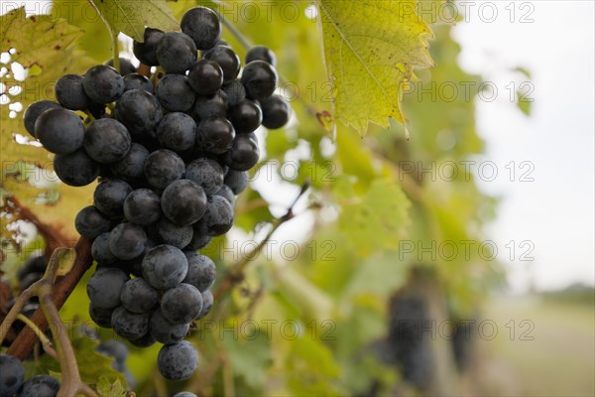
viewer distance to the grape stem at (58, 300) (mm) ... 257
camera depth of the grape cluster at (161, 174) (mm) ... 259
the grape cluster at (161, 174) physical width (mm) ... 71
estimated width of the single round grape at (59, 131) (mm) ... 15
